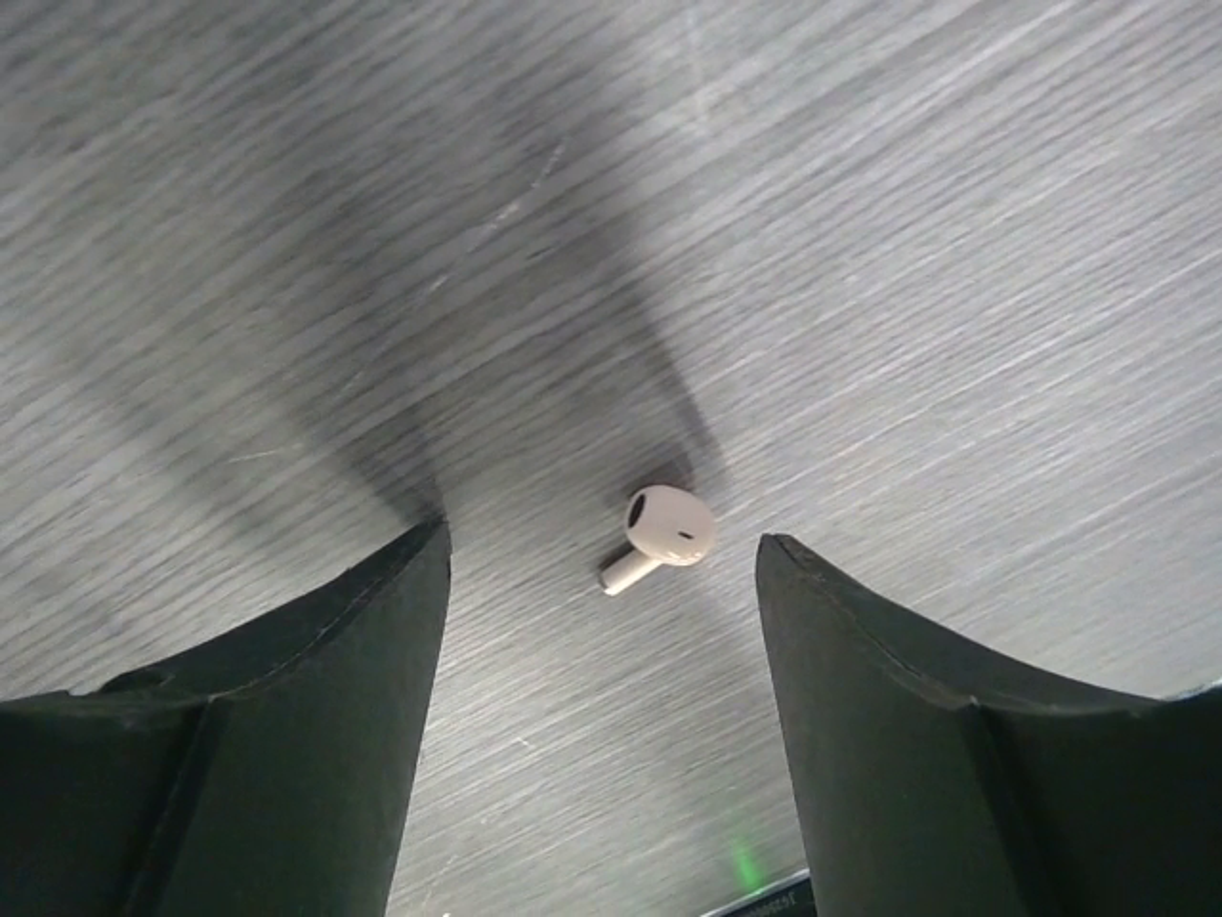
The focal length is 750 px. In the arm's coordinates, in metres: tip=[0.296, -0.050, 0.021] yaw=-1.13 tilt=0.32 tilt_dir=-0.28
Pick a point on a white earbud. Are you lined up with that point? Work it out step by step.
White earbud: at (669, 524)
Going straight down, the gripper lands at: (591, 516)
Error right in the image ≈ 0.014 m
Error up in the image ≈ 0.003 m
Image right, in the arm's axes = (cos(yaw), sin(yaw)) = (cos(-1.13), sin(-1.13)) = (0.427, -0.904)
Image up, in the arm's axes = (-sin(yaw), cos(yaw)) = (0.904, 0.427)
Move = error right × image right + error up × image up = 0.014 × (0.427, -0.904) + 0.003 × (0.904, 0.427) = (0.009, -0.011) m
Target = tip + move = (0.296, -0.050) + (0.009, -0.011) = (0.305, -0.061) m
Distance to move = √(0.009² + (-0.011)²) = 0.014 m
Lined up (within 0.02 m)? 0.014 < 0.02, so yes
